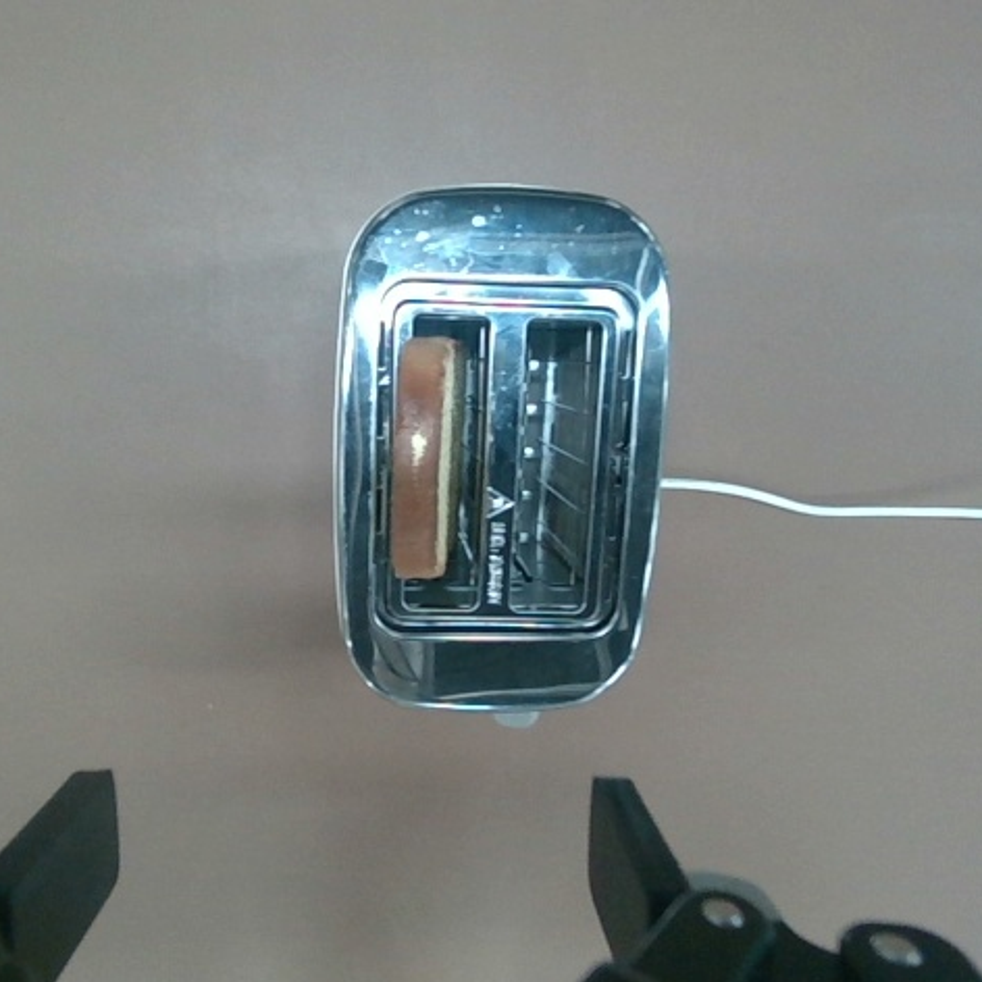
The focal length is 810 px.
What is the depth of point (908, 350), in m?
0.560
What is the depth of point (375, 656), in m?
0.391
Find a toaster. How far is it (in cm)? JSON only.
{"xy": [498, 227], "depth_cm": 35.9}
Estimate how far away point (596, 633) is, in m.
0.396
